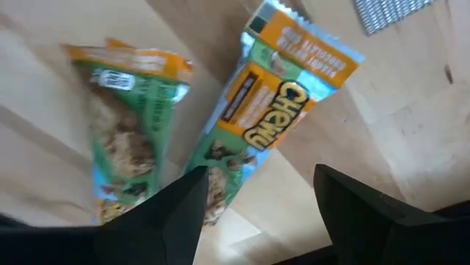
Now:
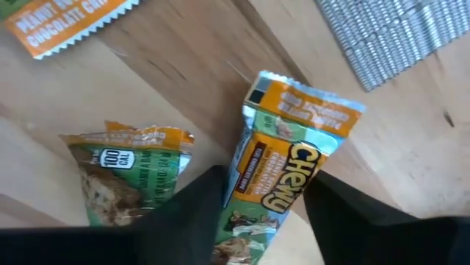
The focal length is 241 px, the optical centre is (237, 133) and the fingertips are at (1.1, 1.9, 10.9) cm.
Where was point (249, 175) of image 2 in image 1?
[236, 105]
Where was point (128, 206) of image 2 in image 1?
[127, 129]
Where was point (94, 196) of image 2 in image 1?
[95, 116]
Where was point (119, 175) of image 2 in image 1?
[119, 97]
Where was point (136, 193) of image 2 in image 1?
[135, 117]
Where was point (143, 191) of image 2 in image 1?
[141, 115]
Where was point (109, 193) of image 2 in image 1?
[109, 114]
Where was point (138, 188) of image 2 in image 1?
[136, 111]
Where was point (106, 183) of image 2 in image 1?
[106, 103]
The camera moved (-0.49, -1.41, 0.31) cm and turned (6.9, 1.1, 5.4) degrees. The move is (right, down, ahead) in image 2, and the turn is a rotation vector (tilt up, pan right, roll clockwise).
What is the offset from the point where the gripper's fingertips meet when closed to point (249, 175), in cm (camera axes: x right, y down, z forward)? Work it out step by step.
In image 1: (236, 105)
Lens distortion: small
Without the rotation = (236, 105) rotated by (-6.9, -1.1, -5.4) degrees = (230, 135)
Shift in y = 135 - 175 = -40 px
Pixels from centre = 135 - 133 = 2 px
Depth = (focal length × move down - pixels from centre × move ahead) / shift = (241 × (-1.41) - 2 × 0.31) / (-40) = (-339.81 - 0.62) / (-40) = -340.43 / (-40) = 8.5 cm
Right of the camera = (x - centre x) × depth / focal length = (249 - 237) × 8.5 / 241 = 0.4 cm
Down from the camera = (y - centre y) × depth / focal length = (175 - 133) × 8.5 / 241 = 1.5 cm
Offset = (right, down, depth) - fingertips = (0.4, 1.5, 8.5) - (1.1, 1.9, 10.9) = (-0.7, -0.4, -2.4) cm
Is that point where the fingertips would close? maybe
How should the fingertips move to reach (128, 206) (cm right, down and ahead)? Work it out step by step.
In image 1: (127, 129)
Lens distortion: small
Without the rotation = (127, 129) rotated by (-6.9, -1.1, -5.4) degrees = (122, 169)
Shift in y = 169 - 206 = -37 px
Pixels from centre = 169 - 133 = 36 px
Depth = (focal length × move down - pixels from centre × move ahead) / shift = (241 × (-1.41) - 36 × 0.31) / (-37) = (-339.81 - 11.16) / (-37) = -350.97 / (-37) = 9.5 cm
Right of the camera = (x - centre x) × depth / focal length = (128 - 237) × 9.5 / 241 = -4.3 cm
Down from the camera = (y - centre y) × depth / focal length = (206 - 133) × 9.5 / 241 = 2.9 cm
Offset = (right, down, depth) - fingertips = (-4.3, 2.9, 9.5) - (1.1, 1.9, 10.9) = (-5.4, 1.0, -1.4) cm
Is that point where the fingertips would close? no
